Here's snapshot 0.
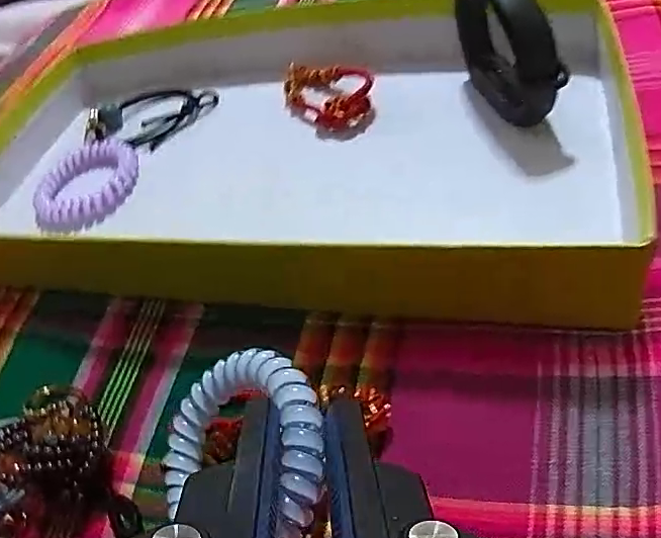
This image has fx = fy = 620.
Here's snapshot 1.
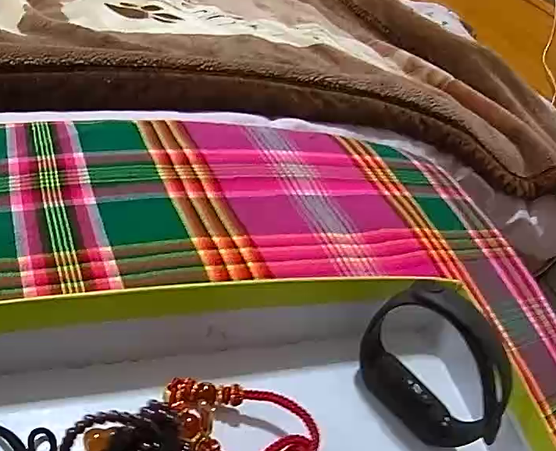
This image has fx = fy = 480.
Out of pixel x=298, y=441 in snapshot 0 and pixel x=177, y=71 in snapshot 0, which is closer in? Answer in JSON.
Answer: {"value": "pixel x=298, y=441 in snapshot 0"}
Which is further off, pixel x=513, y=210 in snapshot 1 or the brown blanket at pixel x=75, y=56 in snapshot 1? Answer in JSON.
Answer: {"value": "pixel x=513, y=210 in snapshot 1"}
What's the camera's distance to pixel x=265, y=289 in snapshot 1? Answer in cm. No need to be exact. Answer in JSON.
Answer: {"value_cm": 16}
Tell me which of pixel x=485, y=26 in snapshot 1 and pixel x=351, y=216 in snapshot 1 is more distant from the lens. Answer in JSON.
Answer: {"value": "pixel x=485, y=26 in snapshot 1"}
